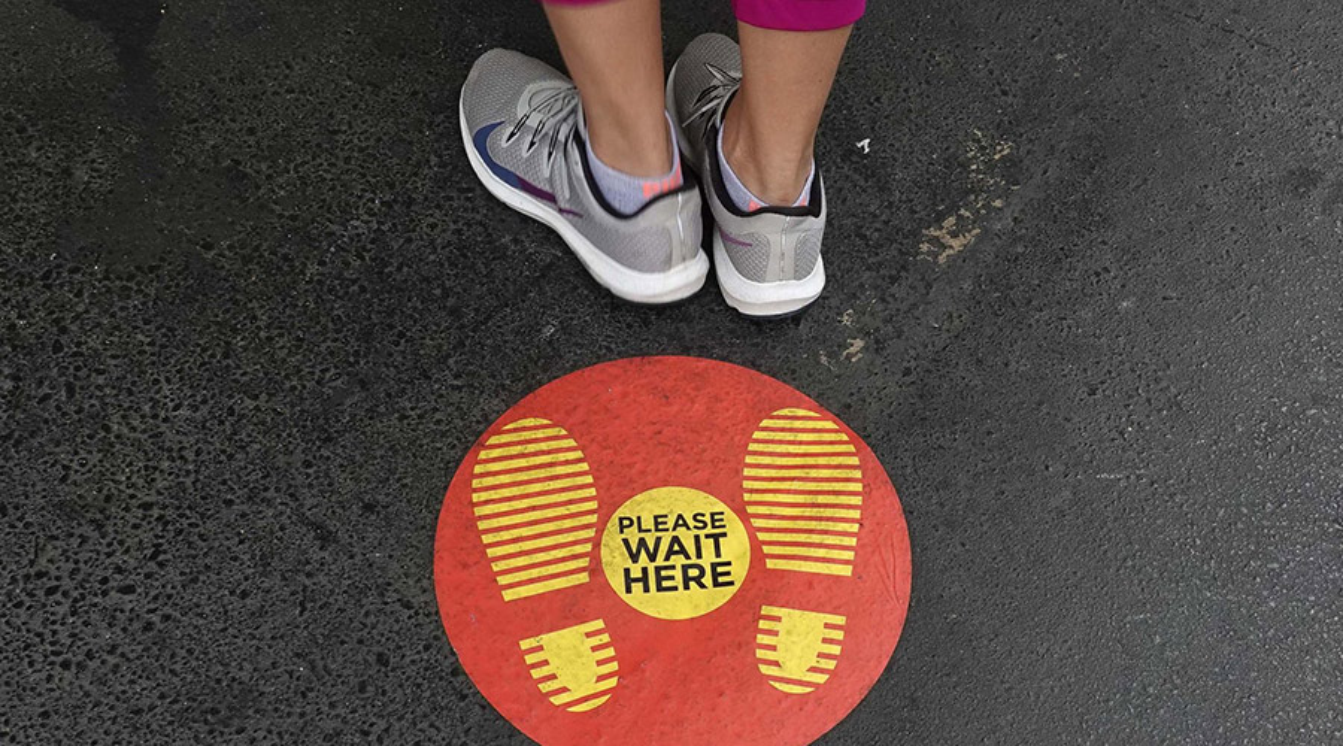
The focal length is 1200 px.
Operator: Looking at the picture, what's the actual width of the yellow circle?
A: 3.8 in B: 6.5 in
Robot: A
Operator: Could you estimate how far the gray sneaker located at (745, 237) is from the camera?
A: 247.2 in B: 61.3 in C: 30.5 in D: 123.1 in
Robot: C
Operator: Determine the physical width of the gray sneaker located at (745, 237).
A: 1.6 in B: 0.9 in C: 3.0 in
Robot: C
